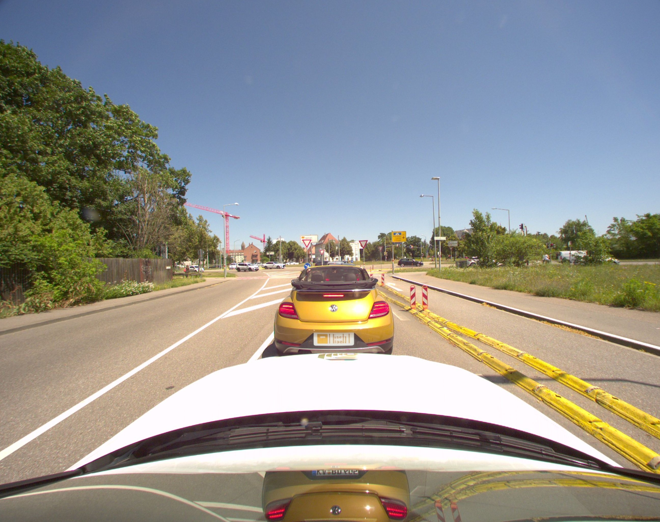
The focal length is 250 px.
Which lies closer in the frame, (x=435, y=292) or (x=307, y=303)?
(x=307, y=303)

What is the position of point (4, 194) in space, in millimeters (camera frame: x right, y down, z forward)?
(-13738, -2688, 10278)

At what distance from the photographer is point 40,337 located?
588 cm

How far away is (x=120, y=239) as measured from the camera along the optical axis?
1687 cm

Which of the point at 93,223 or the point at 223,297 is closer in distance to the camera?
the point at 223,297

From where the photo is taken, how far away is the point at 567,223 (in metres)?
72.4

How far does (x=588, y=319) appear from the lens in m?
5.52

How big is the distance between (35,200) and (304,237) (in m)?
17.8

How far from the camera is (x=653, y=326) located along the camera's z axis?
475 centimetres

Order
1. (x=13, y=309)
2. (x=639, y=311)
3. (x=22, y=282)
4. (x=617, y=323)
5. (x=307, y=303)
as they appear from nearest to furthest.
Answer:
(x=307, y=303) → (x=617, y=323) → (x=639, y=311) → (x=13, y=309) → (x=22, y=282)

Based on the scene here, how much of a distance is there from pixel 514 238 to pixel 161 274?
28990 mm

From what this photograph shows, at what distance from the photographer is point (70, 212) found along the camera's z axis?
40.6 feet

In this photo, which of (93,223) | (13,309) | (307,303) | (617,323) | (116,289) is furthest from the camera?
(93,223)

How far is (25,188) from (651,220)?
72573 mm

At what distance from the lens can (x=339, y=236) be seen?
252 feet

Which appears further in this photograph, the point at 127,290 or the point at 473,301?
the point at 127,290

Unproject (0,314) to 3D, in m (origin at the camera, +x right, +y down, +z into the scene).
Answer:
(-10.58, 1.72, 7.81)

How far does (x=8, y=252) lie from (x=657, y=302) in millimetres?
19060

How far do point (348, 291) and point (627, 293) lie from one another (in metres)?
7.98

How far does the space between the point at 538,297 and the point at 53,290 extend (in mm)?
18157

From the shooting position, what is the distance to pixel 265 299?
10.1 m

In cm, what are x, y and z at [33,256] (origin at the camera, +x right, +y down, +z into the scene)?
(-1106, -11, 907)

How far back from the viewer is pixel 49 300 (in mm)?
8761
